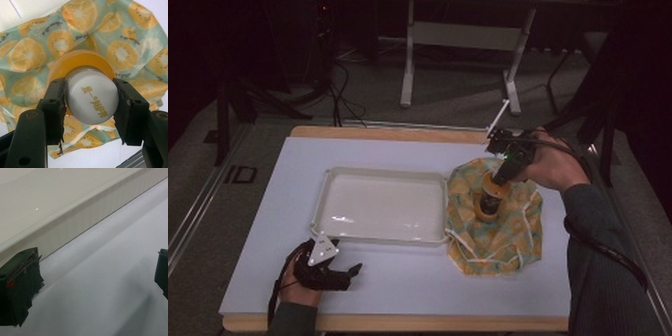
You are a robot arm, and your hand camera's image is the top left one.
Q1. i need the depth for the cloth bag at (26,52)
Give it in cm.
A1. ~18.2 centimetres

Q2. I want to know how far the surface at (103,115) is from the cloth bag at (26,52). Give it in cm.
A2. ~13.4 centimetres

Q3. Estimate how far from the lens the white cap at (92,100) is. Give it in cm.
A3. ~9.2 centimetres

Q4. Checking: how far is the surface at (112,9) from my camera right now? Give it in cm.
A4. ~22.6 centimetres

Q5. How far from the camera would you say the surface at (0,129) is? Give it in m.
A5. ~0.274 metres

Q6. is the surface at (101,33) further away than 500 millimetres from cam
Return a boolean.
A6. false

